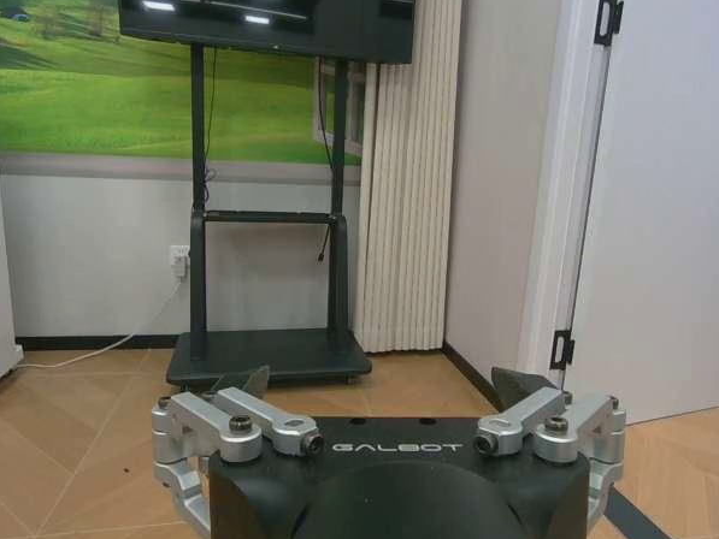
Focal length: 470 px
In this picture, how far from the camera is the surface at <470, 199>?
A: 89 centimeters
B: 374 centimeters
C: 182 centimeters
C
How far off is the surface at <419, 184> from whoever took this picture?
A: 94 centimeters
B: 190 centimeters
B
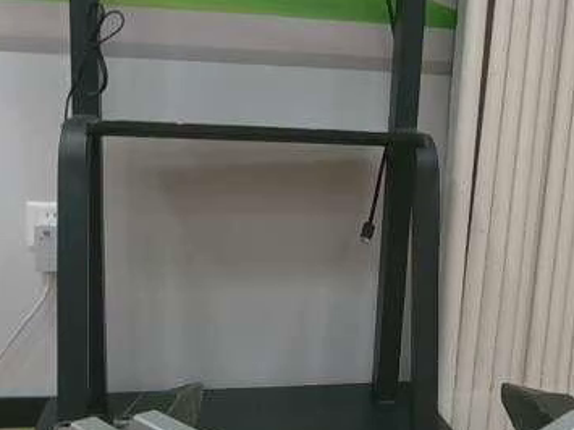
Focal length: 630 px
In this picture, how far from the camera is the surface at <330, 155>?
A: 83 centimeters
B: 38 centimeters
C: 56 centimeters
D: 121 centimeters
D
How far off is the surface at <225, 306> from whoever took this picture?
A: 261 centimeters
B: 124 centimeters
B
